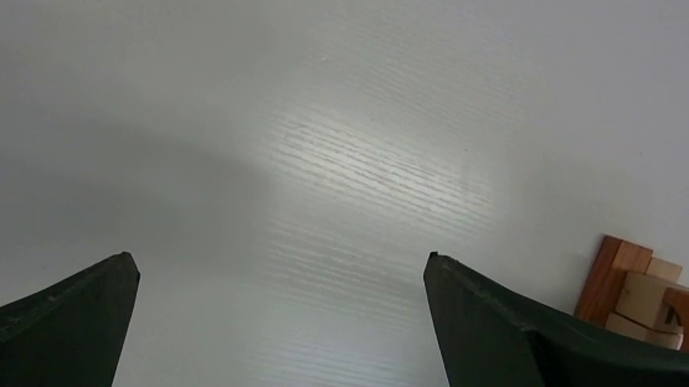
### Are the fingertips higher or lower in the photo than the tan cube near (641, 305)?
higher

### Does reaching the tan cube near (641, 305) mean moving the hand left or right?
right

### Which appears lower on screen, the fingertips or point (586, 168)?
the fingertips

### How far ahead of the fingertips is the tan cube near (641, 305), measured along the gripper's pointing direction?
2.7 in

